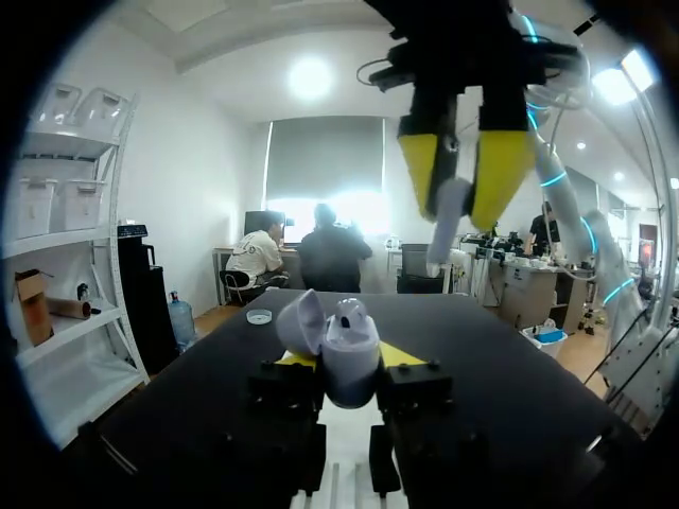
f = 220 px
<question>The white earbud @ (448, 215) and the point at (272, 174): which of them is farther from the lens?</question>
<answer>The point at (272, 174)</answer>
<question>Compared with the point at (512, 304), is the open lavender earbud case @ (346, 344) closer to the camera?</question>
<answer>Yes</answer>
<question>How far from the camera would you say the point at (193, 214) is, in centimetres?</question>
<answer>182 cm</answer>
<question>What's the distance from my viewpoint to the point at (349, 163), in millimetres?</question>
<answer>2636 mm</answer>
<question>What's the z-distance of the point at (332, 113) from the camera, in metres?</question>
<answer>2.52 m</answer>
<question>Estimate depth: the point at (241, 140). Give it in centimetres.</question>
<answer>241 cm</answer>
